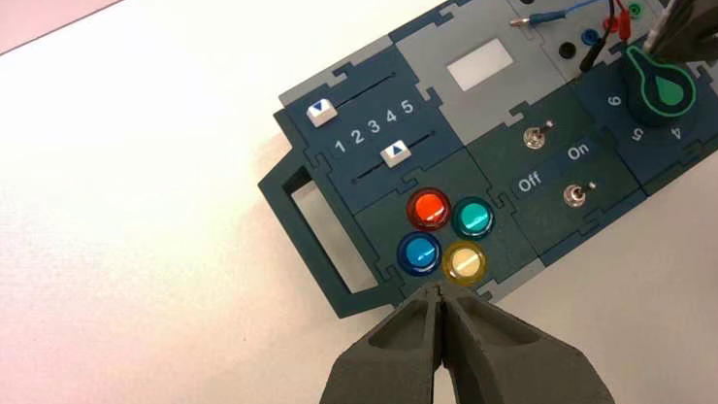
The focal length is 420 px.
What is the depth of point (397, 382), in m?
0.076
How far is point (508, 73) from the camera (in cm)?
33.0
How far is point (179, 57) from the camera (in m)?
0.406
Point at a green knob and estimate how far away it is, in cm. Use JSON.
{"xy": [661, 84], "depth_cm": 31.2}
